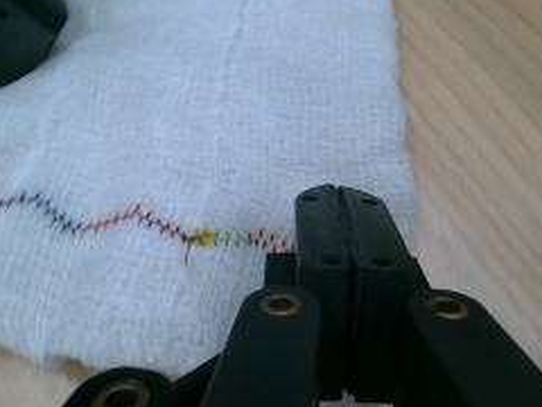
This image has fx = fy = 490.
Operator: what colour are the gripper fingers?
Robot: The gripper fingers are black.
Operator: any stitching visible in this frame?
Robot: Yes, a zigzag line of stitching is visible.
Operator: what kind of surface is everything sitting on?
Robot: It's a light surface with a wood grain.
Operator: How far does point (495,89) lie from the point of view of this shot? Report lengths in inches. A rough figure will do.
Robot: 6 in
